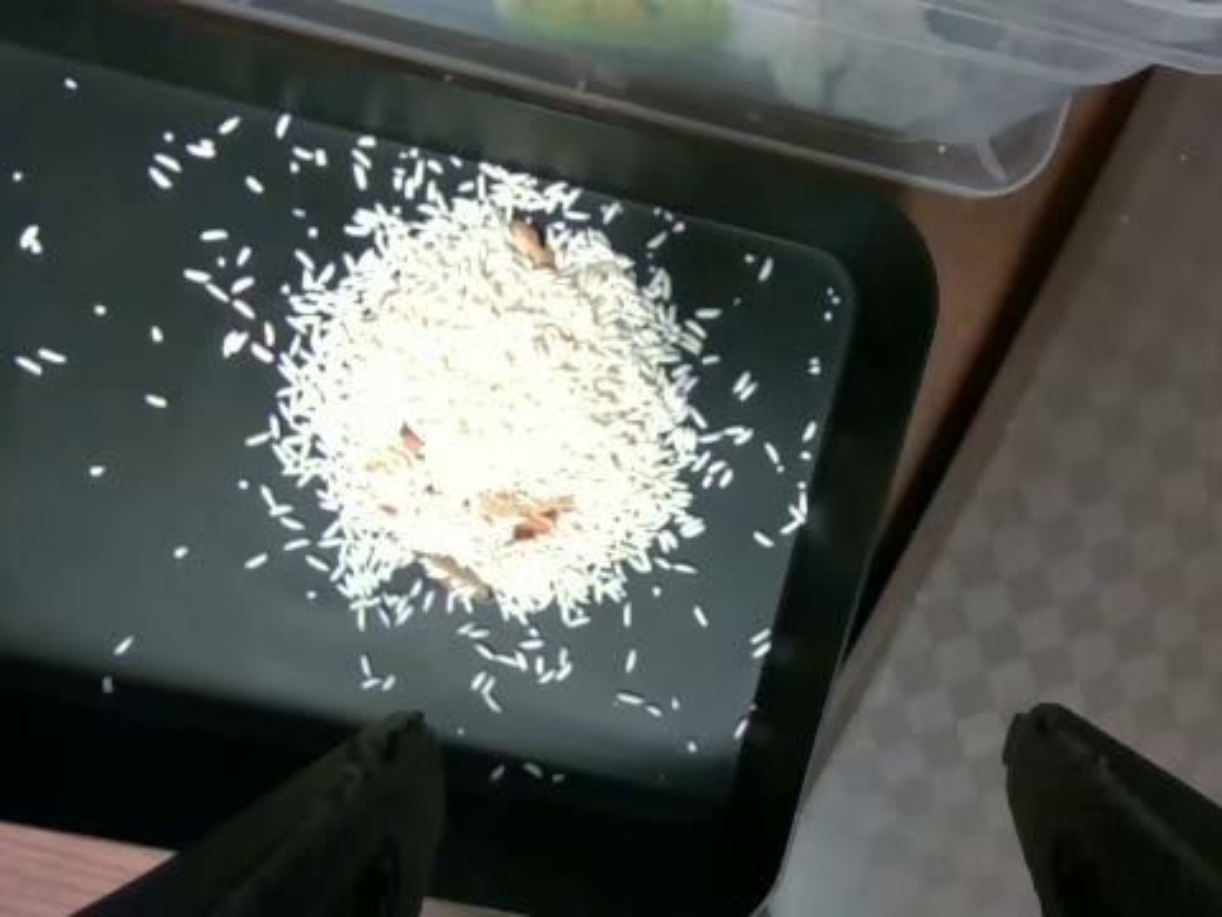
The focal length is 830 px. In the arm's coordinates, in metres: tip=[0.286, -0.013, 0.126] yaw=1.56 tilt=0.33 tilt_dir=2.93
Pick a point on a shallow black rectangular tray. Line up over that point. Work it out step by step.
Shallow black rectangular tray: at (653, 839)
Going straight down, the gripper lands at: (683, 518)
Offset right in the image ≈ -0.008 m
Offset up in the image ≈ -0.095 m
Image right, in the arm's axes = (cos(yaw), sin(yaw)) = (cos(1.56), sin(1.56)) = (0.011, 1.000)
Image up, in the arm's axes = (-sin(yaw), cos(yaw)) = (-1.000, 0.011)
Move = offset right * image right + offset up * image up = -0.008 * (0.011, 1.000) + (-0.095) * (-1.000, 0.011) = (0.095, -0.009) m
Goal = tip + move = (0.286, -0.013) + (0.095, -0.009) = (0.381, -0.022) m
Length of the move = sqrt(0.095^2 + (-0.009)^2) = 0.095 m
Already lined up (within 0.02 m)? 0.095 >= 0.02, so no
